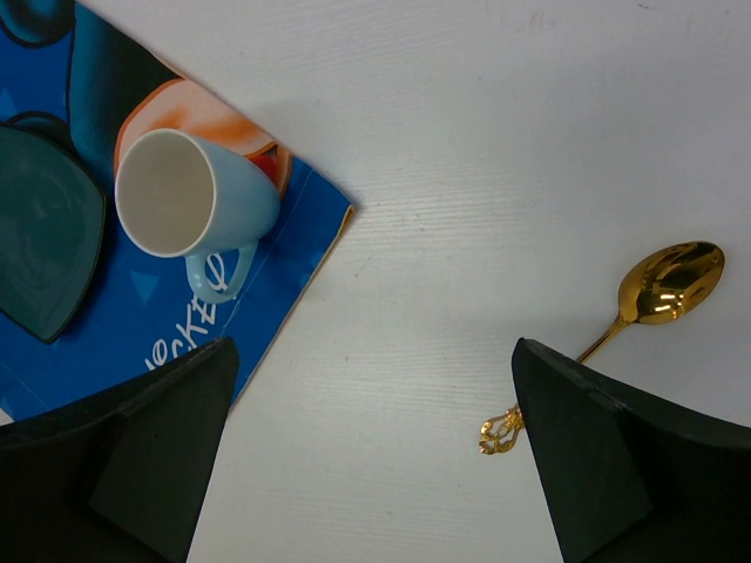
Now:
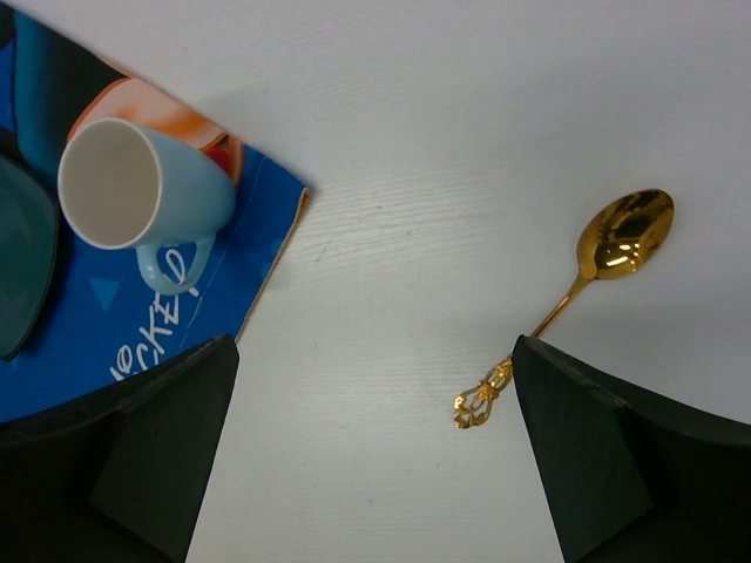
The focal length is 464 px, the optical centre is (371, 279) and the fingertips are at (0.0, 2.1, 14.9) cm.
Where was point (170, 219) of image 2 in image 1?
[219, 230]
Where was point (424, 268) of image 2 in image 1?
[462, 293]
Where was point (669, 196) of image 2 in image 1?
[720, 250]
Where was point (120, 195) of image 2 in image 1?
[171, 201]
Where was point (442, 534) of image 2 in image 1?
[458, 551]
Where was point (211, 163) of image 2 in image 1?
[260, 173]
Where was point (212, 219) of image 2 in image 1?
[257, 228]
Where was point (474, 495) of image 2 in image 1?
[492, 518]
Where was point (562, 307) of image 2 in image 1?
[599, 345]
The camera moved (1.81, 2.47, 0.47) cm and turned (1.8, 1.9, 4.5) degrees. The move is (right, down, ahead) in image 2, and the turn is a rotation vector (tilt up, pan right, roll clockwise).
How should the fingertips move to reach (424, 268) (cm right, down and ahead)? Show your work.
Match in image 1: (462, 293)
Lens distortion: small
Without the rotation = (462, 293) rotated by (-1.8, -1.9, -4.5) degrees = (448, 301)
Shift in y = 301 - 268 = 33 px
Pixels from centre = 301 - 279 = 22 px
Depth = (focal length * move down - pixels from centre * move ahead) / shift = (464 * 2.47 - 22 * 0.47) / 33 = (1146.08 - 10.34) / 33 = 1135.74 / 33 = 34.4 cm
Right of the camera = (x - centre x) * depth / focal length = (424 - 371) * 34.4 / 464 = 3.9 cm
Down from the camera = (y - centre y) * depth / focal length = (268 - 279) * 34.4 / 464 = -0.8 cm
From the fingertips = (right, down, depth) - fingertips = (3.9, -0.8, 34.4) - (0.0, 2.1, 14.9) = (3.9, -2.9, 19.5) cm
If I closed now, would that point be between the fingertips? no
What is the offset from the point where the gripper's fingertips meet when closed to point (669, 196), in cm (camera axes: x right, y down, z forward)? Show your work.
Match in image 1: (720, 250)
Lens distortion: small
Without the rotation = (720, 250) rotated by (-1.8, -1.9, -4.5) degrees = (693, 239)
Shift in y = 239 - 196 = 43 px
Pixels from centre = 239 - 279 = -40 px
Depth = (focal length * move down - pixels from centre * move ahead) / shift = (464 * 2.47 - (-40) * 0.47) / 43 = (1146.08 - (-18.8)) / 43 = 1164.88 / 43 = 27.1 cm
Right of the camera: about 17.6 cm
Down from the camera: about -4.9 cm
From the fingertips = (right, down, depth) - fingertips = (17.6, -4.9, 27.1) - (0.0, 2.1, 14.9) = (17.6, -7.0, 12.2) cm
If I closed now, would that point be between the fingertips? no
